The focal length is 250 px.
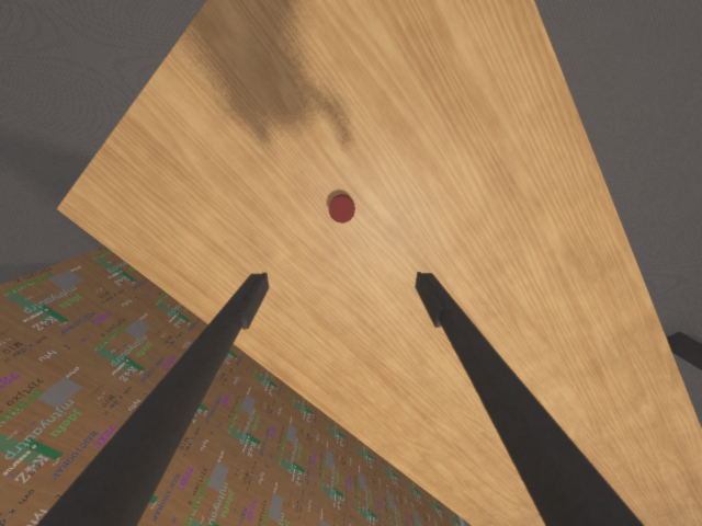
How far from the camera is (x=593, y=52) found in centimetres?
99.5

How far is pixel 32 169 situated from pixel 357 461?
192.1cm

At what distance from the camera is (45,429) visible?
34.9cm

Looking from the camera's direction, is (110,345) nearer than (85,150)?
Yes

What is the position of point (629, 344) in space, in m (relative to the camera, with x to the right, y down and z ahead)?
(0.484, 0.142, 0.429)

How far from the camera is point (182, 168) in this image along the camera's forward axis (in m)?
0.312

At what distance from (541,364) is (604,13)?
4.593ft

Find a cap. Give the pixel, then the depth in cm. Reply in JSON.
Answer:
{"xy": [341, 208], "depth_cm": 31.1}

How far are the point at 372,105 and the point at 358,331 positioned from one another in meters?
0.326

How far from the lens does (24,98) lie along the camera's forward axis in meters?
1.057

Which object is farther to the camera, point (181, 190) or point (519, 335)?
point (519, 335)

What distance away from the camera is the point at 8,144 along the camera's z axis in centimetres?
112.9

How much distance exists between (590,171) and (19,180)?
2125mm

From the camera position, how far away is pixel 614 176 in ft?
3.902

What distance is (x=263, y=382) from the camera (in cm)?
68.7

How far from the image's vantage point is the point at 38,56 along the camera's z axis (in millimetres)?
1000

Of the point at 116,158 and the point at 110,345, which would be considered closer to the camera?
the point at 116,158

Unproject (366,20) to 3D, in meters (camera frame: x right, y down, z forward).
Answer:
(0.016, -0.251, 0.254)
